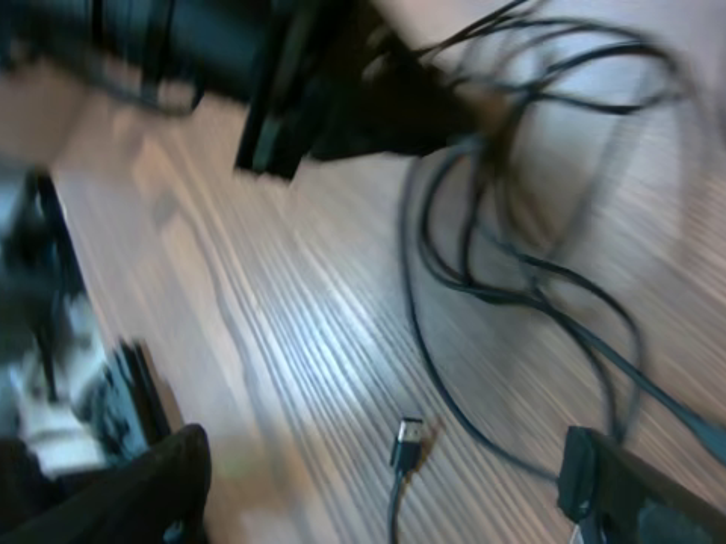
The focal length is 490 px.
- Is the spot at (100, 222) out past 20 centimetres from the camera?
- yes
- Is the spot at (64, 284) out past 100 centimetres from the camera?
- yes
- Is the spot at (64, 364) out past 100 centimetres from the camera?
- yes
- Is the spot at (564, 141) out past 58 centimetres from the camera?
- no
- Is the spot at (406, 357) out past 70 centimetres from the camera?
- no
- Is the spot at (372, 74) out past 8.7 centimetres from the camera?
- yes
